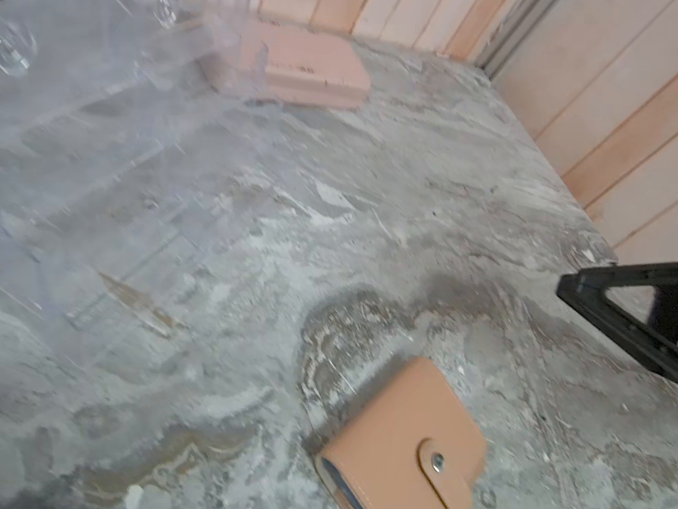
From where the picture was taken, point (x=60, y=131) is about 11.5 inches away.
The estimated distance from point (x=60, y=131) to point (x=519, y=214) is 17.5 inches.
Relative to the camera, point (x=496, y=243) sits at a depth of 18.9 inches.
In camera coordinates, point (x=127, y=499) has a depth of 8.0 inches.
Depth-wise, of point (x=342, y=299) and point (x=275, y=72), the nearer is point (x=342, y=299).
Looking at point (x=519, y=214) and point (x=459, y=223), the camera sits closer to point (x=459, y=223).
